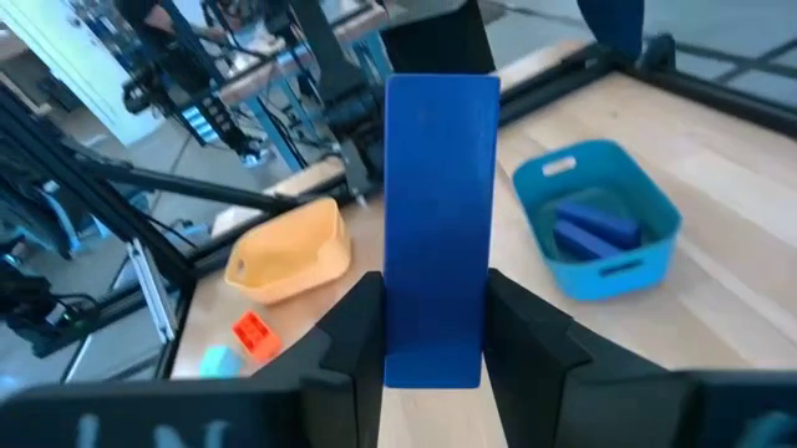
Query: The blue-looking block at x=441, y=112: how long?
(a) 1.8 inches
(b) 2.8 inches
Result: (b)
Query: How wide should I open the fingers to get around the blue-looking block at x=441, y=112?
(a) 0.4 inches
(b) 0.2 inches
(c) 0.9 inches
Result: (c)
Query: will need to grip the blue tub at x=588, y=174, how wide is it
(a) 12.2 inches
(b) 7.6 inches
(c) 4.7 inches
Result: (c)
Query: Determine whether the yellow tub at x=292, y=254 is narrower than 14 inches.
(a) Yes
(b) No
Result: (a)
